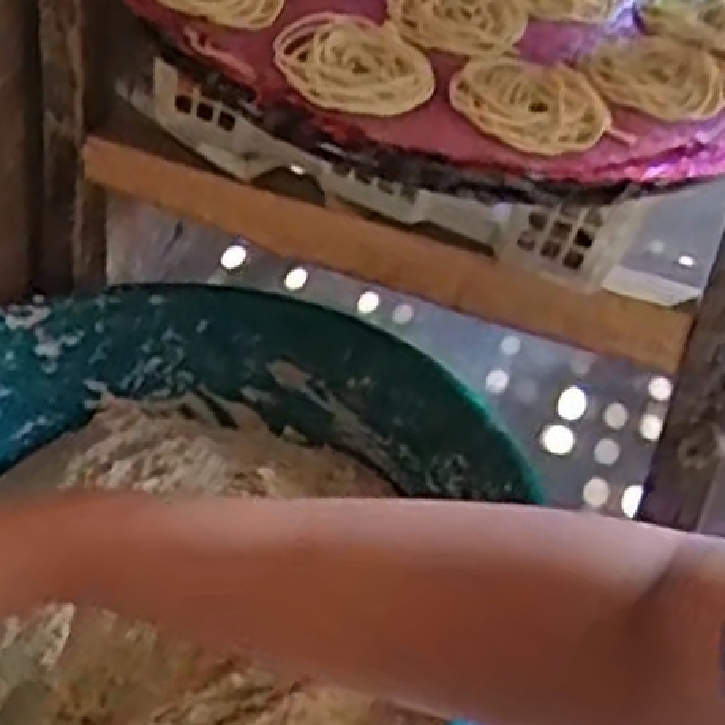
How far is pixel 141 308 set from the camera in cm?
85.8

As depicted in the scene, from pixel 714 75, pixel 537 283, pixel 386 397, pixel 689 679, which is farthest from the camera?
pixel 386 397

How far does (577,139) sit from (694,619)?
0.222 metres

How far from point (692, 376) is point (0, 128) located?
0.476 m

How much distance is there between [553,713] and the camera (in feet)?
1.363

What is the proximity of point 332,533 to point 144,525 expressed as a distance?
0.216 ft

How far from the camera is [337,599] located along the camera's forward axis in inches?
16.65

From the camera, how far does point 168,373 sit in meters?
0.888

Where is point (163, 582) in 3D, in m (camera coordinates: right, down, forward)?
(-0.070, 0.078, 0.428)

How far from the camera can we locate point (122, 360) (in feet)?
2.880

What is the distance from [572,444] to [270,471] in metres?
0.334

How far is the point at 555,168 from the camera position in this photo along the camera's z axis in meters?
0.512

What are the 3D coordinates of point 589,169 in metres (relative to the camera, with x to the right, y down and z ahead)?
(0.094, -0.080, 0.515)

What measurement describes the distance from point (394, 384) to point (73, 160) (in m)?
0.272

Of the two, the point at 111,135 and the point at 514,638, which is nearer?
the point at 514,638

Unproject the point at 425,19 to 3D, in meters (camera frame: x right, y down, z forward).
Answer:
(0.028, -0.157, 0.562)

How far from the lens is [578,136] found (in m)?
0.528

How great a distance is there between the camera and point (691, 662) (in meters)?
0.391

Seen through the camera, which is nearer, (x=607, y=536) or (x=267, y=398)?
(x=607, y=536)

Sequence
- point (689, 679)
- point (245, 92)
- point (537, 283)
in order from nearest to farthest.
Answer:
point (689, 679) < point (245, 92) < point (537, 283)

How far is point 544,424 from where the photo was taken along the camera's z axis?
1.058 meters

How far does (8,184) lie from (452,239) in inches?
12.23

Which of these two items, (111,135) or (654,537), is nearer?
(654,537)
